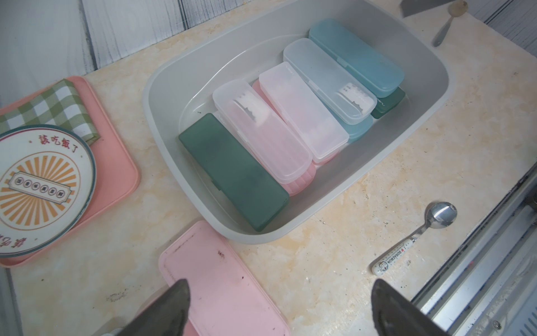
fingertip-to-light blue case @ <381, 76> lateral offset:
Right 8.0 inches.
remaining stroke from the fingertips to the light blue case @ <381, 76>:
13.2 inches.
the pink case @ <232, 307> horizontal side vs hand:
Left.
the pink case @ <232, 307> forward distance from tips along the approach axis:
3.4 inches.
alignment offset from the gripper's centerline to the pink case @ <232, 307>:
Left 2.2 inches, down 6.6 inches.
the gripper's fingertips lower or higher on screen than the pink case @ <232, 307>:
Higher.
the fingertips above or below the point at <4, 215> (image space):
Below.
